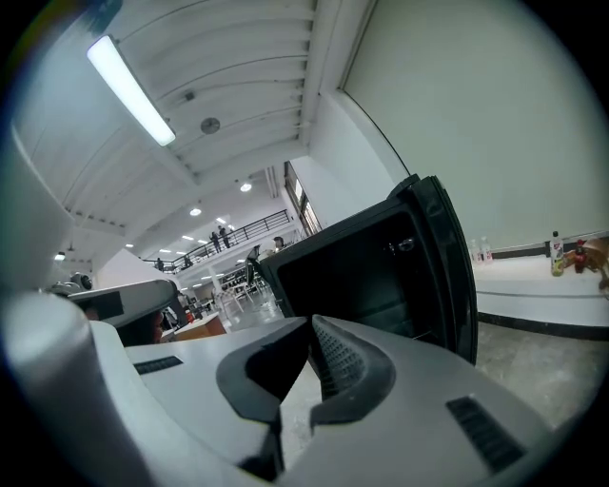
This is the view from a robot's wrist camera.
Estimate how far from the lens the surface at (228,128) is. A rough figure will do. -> 161 centimetres
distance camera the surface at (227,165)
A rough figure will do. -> 221 centimetres
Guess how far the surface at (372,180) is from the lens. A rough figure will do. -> 139 centimetres
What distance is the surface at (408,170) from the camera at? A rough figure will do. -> 116 centimetres
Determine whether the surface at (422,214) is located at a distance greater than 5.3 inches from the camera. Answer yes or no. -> yes
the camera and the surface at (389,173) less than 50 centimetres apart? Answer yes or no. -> no
